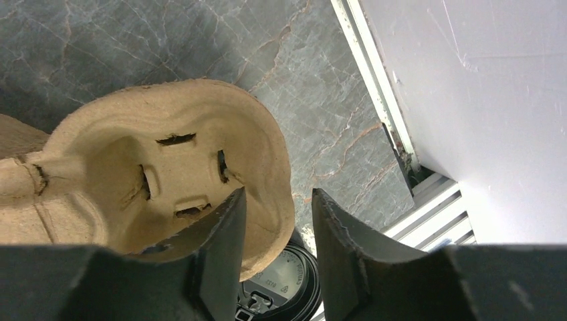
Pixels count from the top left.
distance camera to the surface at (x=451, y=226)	305 millimeters.
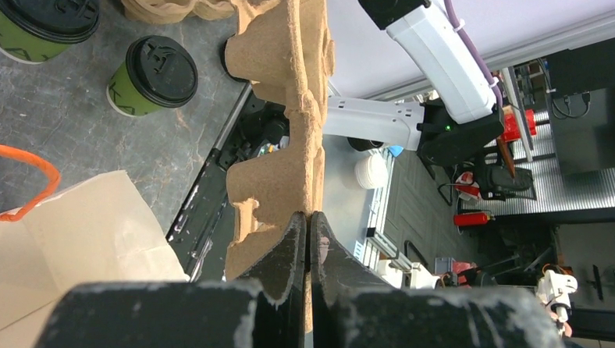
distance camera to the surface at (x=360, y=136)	544 millimeters.
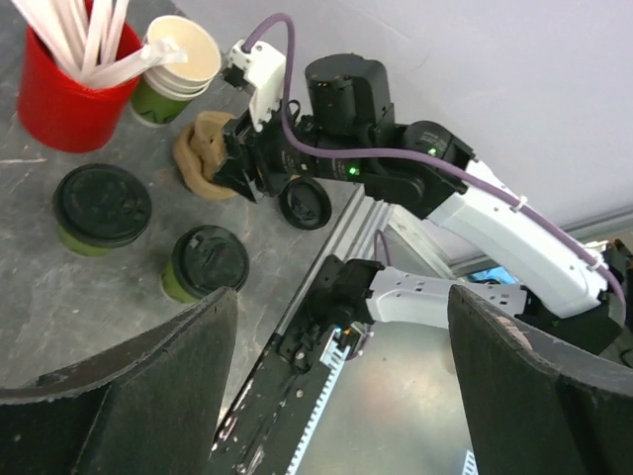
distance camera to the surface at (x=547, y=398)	71 millimeters.
